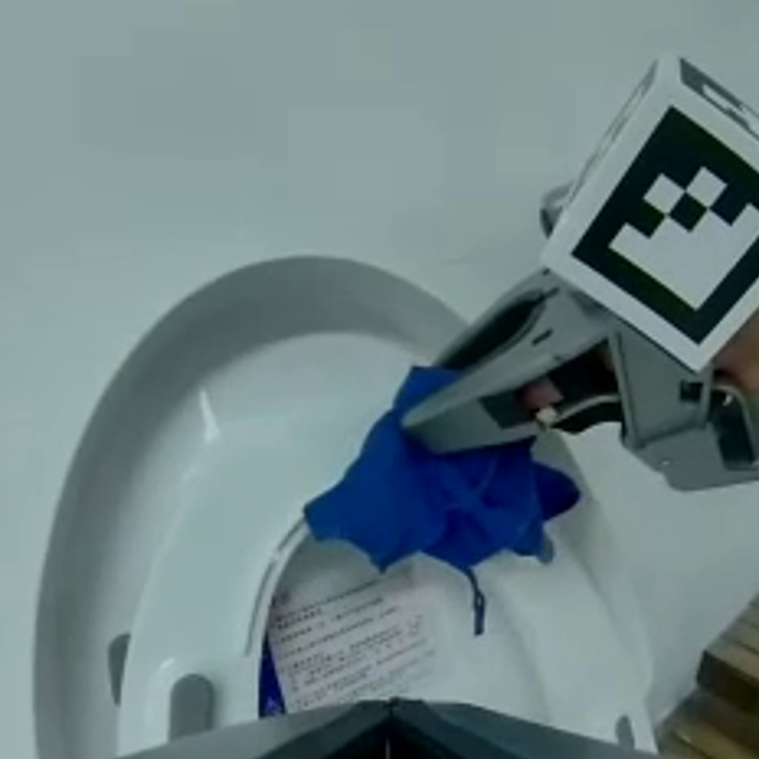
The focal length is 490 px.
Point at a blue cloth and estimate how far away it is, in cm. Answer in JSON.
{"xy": [462, 508], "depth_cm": 25.6}
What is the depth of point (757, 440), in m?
0.19
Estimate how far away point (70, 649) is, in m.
0.19
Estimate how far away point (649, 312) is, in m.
0.14
